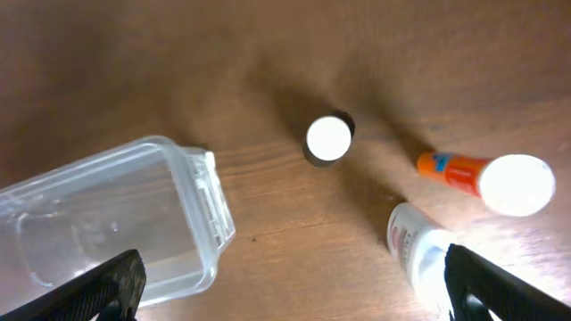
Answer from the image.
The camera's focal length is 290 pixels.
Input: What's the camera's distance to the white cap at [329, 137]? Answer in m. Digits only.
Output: 0.197
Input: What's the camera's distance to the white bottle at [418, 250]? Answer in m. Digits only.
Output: 0.212
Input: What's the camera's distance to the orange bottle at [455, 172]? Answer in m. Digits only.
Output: 0.207
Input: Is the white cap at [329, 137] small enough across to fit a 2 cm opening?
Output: no
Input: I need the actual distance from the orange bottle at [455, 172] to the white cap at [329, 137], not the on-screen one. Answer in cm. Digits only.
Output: 9.6
